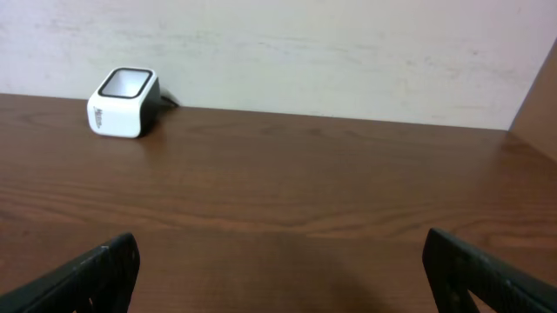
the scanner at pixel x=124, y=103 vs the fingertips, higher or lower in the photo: higher
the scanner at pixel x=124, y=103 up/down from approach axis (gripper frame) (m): down 0.037
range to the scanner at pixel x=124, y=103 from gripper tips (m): 0.436
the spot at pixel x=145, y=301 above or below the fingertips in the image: below
